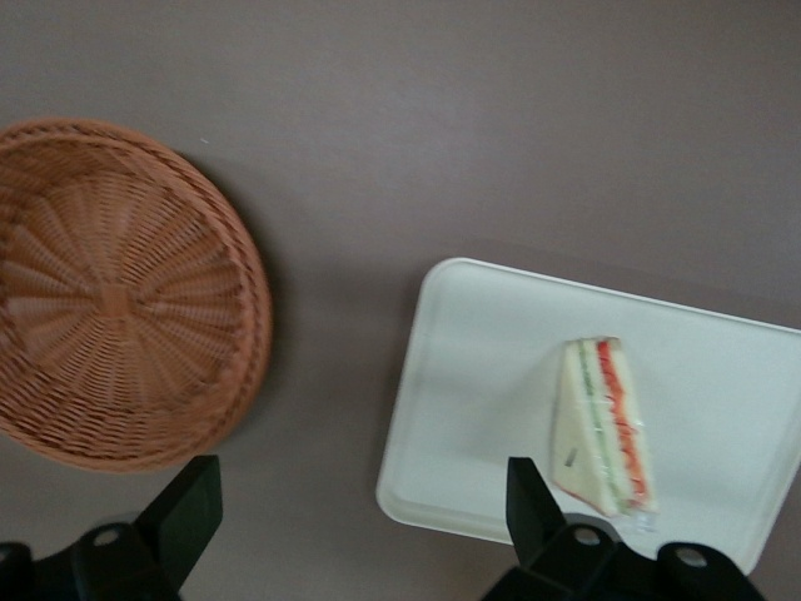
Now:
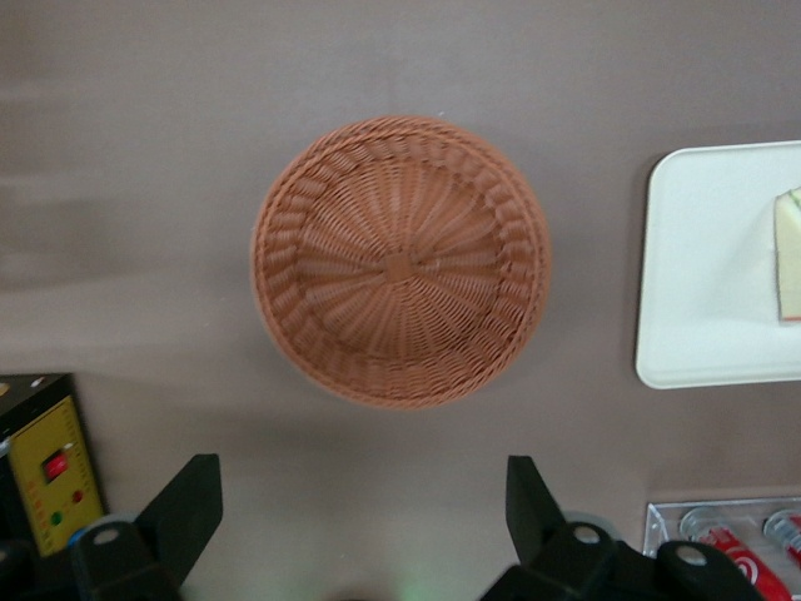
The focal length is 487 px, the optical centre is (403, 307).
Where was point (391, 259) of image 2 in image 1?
[107, 288]
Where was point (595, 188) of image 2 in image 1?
[365, 274]
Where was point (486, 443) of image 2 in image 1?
hidden
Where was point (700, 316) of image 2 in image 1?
[463, 451]
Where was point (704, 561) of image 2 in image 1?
on the gripper
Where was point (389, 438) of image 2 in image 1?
[84, 495]
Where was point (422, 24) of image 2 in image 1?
[199, 36]
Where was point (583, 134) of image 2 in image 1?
[361, 210]
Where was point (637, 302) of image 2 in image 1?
[394, 416]
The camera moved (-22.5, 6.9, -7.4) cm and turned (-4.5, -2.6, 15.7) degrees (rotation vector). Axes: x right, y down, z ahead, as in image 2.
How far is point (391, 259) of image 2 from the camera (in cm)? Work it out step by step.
Same point in image 1: (107, 288)
Lens distortion: small
With the camera's turn undone = (107, 288) rotated by (4.5, 2.6, -15.7) degrees = (137, 327)
Shift in x = 137 - 391 = -254 px
Pixels from centre = 137 - 403 = -266 px
Depth = (focal length * move right - pixels from centre * move ahead) / shift = (487 * (-22.5) - (-266) * (-7.4)) / (-254) = (-10957.5 - 1968.4) / (-254) = -12925.9 / (-254) = 50.9 cm
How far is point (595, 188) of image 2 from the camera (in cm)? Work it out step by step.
Same point in image 1: (365, 274)
Lens distortion: small
With the camera's turn undone = (365, 274) rotated by (4.5, 2.6, -15.7) degrees = (374, 245)
Shift in x = 374 - 595 = -221 px
Pixels from centre = 374 - 403 = -29 px
Depth = (focal length * move right - pixels from centre * move ahead) / shift = (487 * (-22.5) - (-29) * (-7.4)) / (-221) = (-10957.5 - 214.6) / (-221) = -11172.1 / (-221) = 50.6 cm
